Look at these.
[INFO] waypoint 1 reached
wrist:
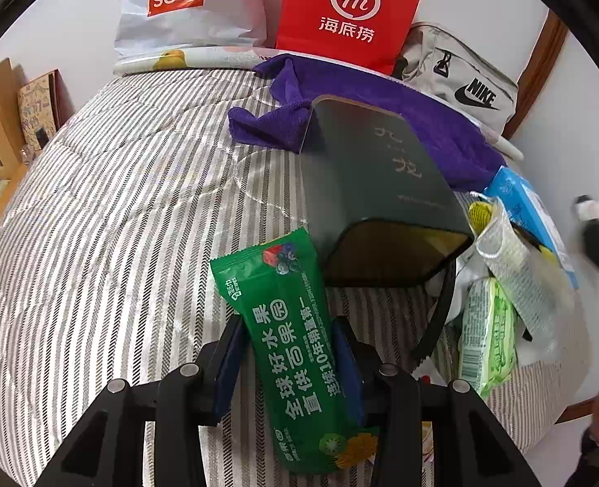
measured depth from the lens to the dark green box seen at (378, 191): 105 millimetres
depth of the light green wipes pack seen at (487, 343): 106 millimetres
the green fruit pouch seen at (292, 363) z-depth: 100 millimetres
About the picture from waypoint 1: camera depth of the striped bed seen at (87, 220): 132 millimetres
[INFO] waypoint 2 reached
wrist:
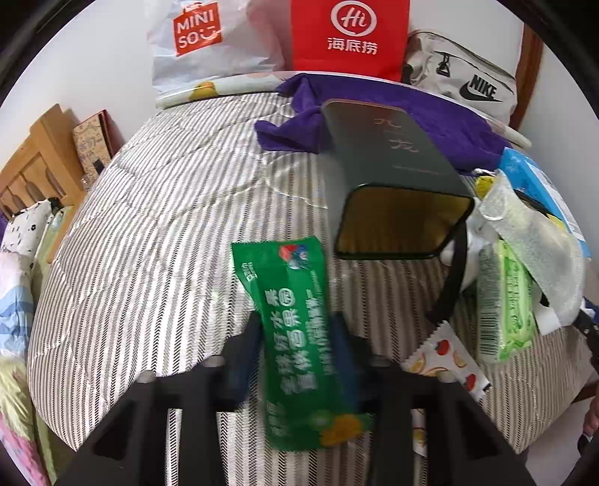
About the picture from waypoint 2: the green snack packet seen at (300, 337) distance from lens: 107 millimetres
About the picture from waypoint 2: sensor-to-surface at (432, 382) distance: 66 millimetres
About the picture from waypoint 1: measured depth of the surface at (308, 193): 168 millimetres
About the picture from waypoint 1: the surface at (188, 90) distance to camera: 250 millimetres
